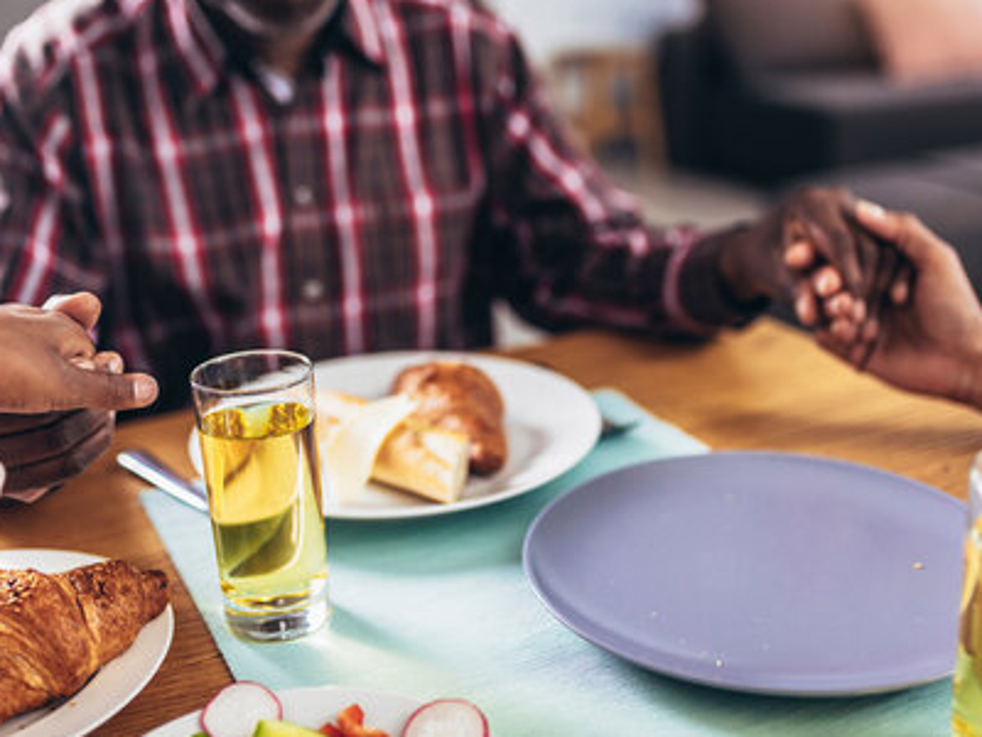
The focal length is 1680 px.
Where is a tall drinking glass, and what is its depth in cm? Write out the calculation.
Position in the image: (263, 492)
Edges: (249, 352), (281, 639)
Apparent span = √((281 − 249)² + (639 − 352)²) = 289 px
Physical span ≈ 15.0 cm
Distance from the camera = focal length × physical span ÷ apparent span = 1680 × 15.0 ÷ 289 = 87.2 cm
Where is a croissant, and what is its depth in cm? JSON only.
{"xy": [23, 647], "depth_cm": 79.6}
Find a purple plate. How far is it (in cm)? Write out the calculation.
Position in the image: (759, 571)
Edges: (524, 551), (956, 590)
Apparent span = √((956 − 524)² + (590 − 551)²) = 434 px
Physical span ≈ 22.9 cm
Distance from the camera = focal length × physical span ÷ apparent span = 1680 × 22.9 ÷ 434 = 88.6 cm
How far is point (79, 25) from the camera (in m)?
1.398
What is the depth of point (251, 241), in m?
1.407
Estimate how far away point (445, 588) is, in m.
0.909
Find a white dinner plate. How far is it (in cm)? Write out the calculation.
Position in the image: (531, 431)
Edges: (192, 445), (600, 426)
Apparent span = √((600 − 192)² + (445 − 426)²) = 408 px
Physical span ≈ 25.8 cm
Distance from the camera = focal length × physical span ÷ apparent span = 1680 × 25.8 ÷ 408 = 106.2 cm
